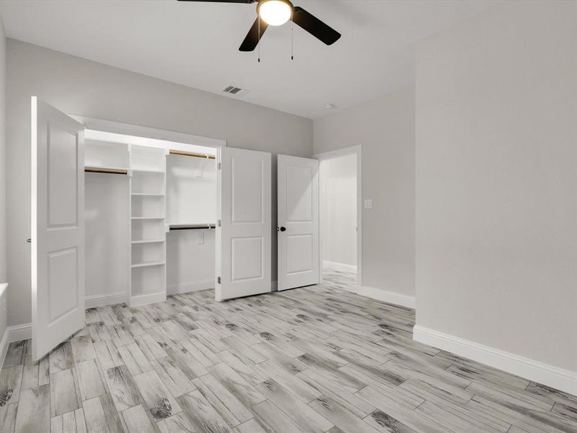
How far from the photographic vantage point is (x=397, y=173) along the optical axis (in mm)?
4121

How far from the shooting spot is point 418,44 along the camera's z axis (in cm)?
289

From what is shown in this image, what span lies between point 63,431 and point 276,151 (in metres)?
4.07

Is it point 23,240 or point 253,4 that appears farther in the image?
point 23,240

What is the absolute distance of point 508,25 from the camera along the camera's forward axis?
2330 mm

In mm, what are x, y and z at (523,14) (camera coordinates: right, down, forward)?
(1741, -1501, 2256)

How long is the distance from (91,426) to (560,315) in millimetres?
3036

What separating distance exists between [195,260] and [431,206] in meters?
3.48

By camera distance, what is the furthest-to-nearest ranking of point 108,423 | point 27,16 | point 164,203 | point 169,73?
point 164,203
point 169,73
point 27,16
point 108,423

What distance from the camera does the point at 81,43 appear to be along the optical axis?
116 inches

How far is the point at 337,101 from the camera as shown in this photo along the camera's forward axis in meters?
4.48

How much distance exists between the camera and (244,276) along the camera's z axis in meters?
4.35

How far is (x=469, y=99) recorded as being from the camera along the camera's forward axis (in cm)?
256

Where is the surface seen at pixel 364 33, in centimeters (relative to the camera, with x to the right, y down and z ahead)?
(69, -167, 278)

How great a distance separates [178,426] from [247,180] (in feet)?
10.5

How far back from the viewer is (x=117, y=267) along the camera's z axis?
4109 millimetres

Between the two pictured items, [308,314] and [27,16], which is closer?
[27,16]

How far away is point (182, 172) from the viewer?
4699 millimetres

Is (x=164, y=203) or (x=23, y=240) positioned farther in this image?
(x=164, y=203)

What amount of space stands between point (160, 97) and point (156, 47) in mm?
815

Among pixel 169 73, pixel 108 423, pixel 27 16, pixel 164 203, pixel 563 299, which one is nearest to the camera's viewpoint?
pixel 108 423

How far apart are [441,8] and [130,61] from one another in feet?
10.1

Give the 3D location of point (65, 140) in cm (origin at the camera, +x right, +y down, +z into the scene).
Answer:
(-208, -71, 284)
